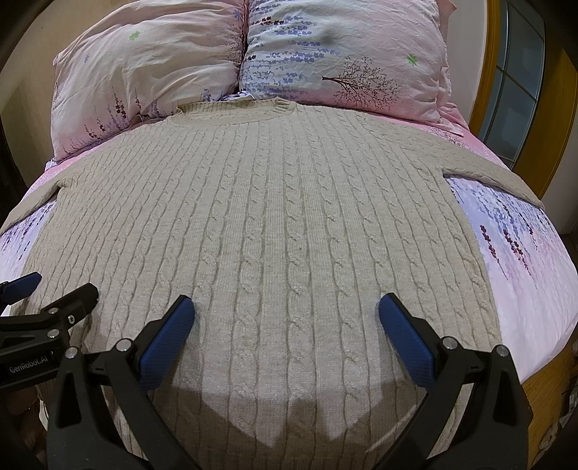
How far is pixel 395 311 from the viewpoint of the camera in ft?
0.324

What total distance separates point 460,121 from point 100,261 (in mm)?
748

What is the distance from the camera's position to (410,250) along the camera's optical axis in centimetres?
14.4

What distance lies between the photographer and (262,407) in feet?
0.276

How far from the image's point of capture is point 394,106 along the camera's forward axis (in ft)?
1.048

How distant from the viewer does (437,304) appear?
116 mm

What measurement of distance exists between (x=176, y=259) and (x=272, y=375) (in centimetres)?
9.7

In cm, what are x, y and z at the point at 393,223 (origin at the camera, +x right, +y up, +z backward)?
(8.2, 1.0, -16.0)

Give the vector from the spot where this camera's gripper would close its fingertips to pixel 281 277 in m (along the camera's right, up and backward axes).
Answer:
(-0.005, 0.012, -0.003)

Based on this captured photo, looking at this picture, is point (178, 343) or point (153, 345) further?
point (178, 343)

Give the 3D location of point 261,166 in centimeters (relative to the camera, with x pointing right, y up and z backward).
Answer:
(-2.6, 6.9, -20.9)

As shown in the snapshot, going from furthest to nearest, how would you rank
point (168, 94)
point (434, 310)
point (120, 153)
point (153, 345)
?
point (168, 94) → point (120, 153) → point (434, 310) → point (153, 345)

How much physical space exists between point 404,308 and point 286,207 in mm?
111

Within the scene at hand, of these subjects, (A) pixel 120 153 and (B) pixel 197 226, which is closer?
(B) pixel 197 226

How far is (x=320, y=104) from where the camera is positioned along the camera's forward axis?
34.1cm

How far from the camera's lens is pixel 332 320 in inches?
4.50

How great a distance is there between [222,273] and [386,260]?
4.22 inches

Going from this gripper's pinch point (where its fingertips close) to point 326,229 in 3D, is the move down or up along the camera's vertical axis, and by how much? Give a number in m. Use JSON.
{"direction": "up", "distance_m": 0.042}

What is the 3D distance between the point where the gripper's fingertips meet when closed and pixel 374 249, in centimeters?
6.7

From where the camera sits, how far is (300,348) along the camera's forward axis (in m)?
0.105

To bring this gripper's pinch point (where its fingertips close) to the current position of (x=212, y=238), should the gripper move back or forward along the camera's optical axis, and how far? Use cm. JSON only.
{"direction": "forward", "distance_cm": 2.1}

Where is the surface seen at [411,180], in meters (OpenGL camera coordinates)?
(0.126, 0.057, -0.199)

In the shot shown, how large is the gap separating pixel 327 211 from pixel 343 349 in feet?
0.333

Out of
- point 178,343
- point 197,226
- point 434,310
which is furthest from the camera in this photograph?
point 197,226

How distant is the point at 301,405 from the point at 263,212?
0.431 feet

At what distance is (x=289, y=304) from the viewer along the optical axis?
0.121 m

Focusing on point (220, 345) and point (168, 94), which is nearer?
point (220, 345)
